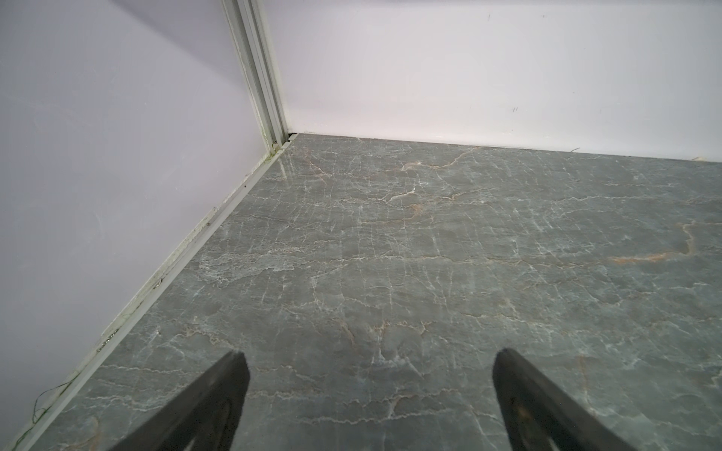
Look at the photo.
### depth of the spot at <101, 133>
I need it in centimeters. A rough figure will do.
22 centimeters.

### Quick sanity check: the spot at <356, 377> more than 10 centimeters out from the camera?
Yes.

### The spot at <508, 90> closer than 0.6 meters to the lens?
Yes.

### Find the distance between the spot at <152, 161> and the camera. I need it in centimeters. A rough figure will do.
27 centimeters.

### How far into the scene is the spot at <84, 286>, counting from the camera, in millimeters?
211 millimeters.

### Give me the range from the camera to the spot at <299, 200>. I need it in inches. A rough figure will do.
13 inches.

